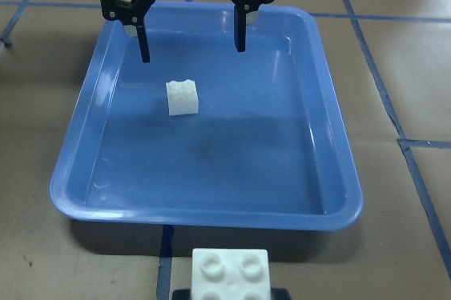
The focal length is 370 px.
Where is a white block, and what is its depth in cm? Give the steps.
Location: (230, 292)
Endpoints: (191, 293), (270, 293)
Size in the image = 270 - 191 = 79 px
Physical size ~ 3.1 cm
Distance = focal length * physical size / size in the image = 370 * 3.1 / 79 = 14.5 cm
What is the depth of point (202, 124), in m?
0.40
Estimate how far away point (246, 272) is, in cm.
15.0
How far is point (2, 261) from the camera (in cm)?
30.6
